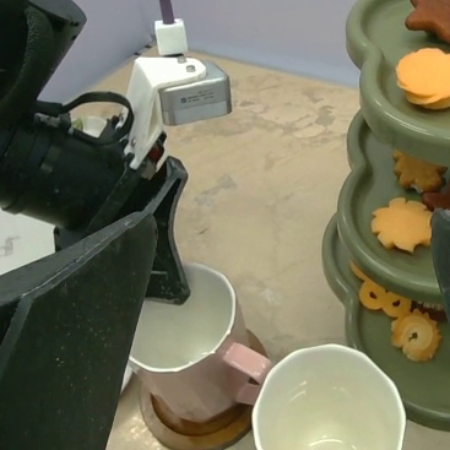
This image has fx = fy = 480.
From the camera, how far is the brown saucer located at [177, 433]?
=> 370 millimeters.
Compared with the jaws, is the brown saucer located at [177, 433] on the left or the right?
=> Left.
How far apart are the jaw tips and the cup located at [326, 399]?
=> 183 millimeters.
